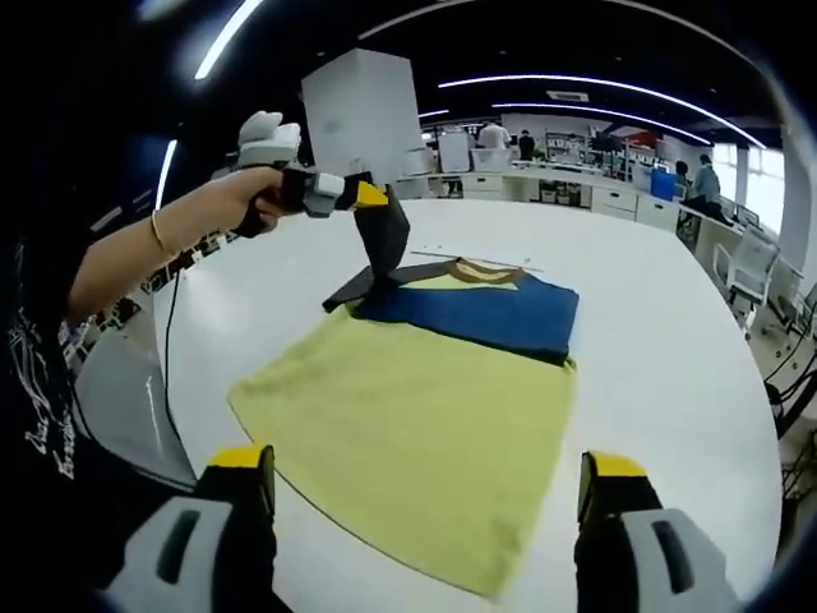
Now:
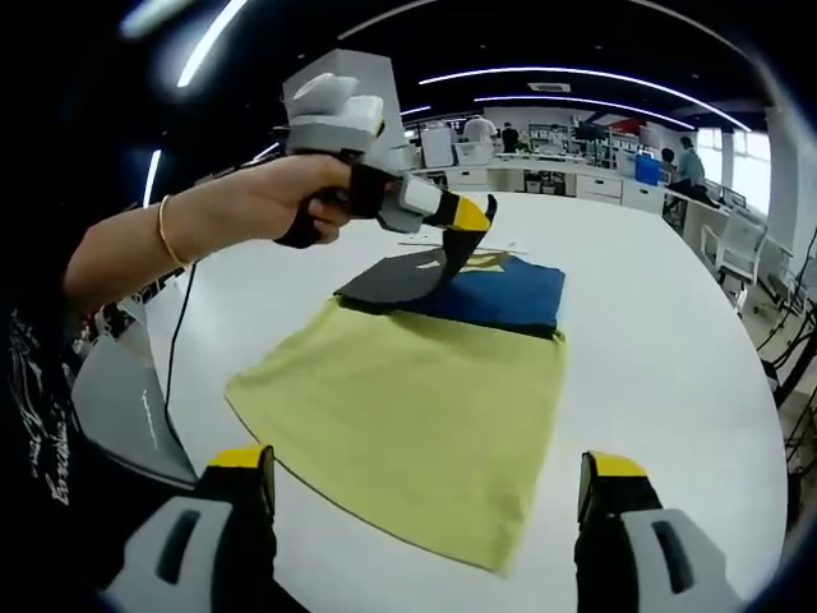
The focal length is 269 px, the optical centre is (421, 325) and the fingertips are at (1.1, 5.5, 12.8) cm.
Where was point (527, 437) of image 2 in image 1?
[532, 467]
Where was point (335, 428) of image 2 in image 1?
[337, 445]
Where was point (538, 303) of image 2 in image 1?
[550, 326]
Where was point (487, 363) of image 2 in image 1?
[495, 387]
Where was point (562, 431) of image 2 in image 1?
[567, 462]
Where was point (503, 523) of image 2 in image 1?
[502, 552]
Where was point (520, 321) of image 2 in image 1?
[531, 344]
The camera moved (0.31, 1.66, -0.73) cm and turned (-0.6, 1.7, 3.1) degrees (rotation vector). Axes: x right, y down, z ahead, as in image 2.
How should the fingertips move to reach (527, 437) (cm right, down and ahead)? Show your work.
Same point in image 1: (532, 467)
Lens distortion: too large to triangulate
Estimated depth ≈ 19.2 cm
Right of the camera ≈ 8.6 cm
Down from the camera ≈ 9.0 cm
From the fingertips = (right, down, depth) - fingertips = (8.6, 9.0, 19.2) - (1.1, 5.5, 12.8) = (7.5, 3.5, 6.4) cm
If I closed now, would that point be between the fingertips? no
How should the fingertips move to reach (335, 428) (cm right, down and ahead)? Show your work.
Same point in image 1: (337, 445)
Lens distortion: too large to triangulate
Estimated depth ≈ 22.7 cm
Right of the camera ≈ -8.0 cm
Down from the camera ≈ 9.5 cm
From the fingertips = (right, down, depth) - fingertips = (-8.0, 9.5, 22.7) - (1.1, 5.5, 12.8) = (-9.1, 4.0, 9.9) cm
If I closed now, would that point be between the fingertips? no
